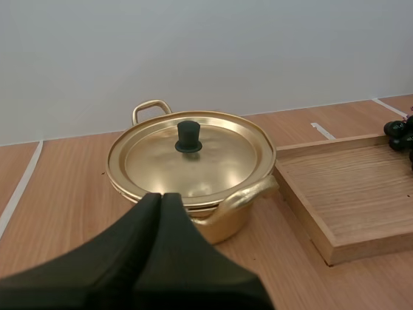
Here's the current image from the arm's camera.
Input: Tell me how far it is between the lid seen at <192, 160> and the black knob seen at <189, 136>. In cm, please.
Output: About 2.4cm.
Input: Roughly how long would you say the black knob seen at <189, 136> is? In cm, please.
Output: 3.3cm.
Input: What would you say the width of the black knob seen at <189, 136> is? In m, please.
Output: roughly 0.020m
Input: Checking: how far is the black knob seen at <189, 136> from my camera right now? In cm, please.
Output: Looks like 27.9cm.
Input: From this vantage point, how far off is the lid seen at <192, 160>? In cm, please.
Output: Roughly 27.4cm from the viewpoint.
